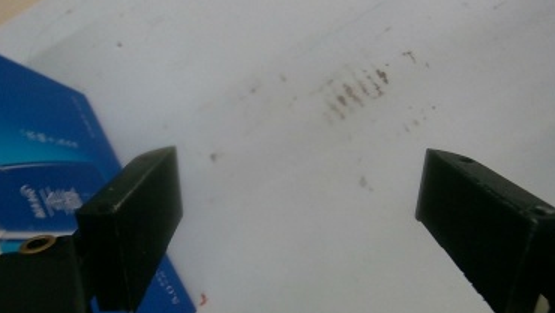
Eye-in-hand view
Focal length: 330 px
3D distance between pixel (x=122, y=152) and pixel (x=345, y=20):
0.26m
pixel (x=264, y=210) depth (from camera):
0.31m
pixel (x=122, y=152) vs pixel (x=72, y=210) closest:
pixel (x=72, y=210)
spatial distance pixel (x=264, y=210) to pixel (x=294, y=81):
0.13m
sensor-to-pixel (x=294, y=81) distance:
0.32m
deeper of pixel (x=95, y=235) and pixel (x=153, y=21):
pixel (x=153, y=21)
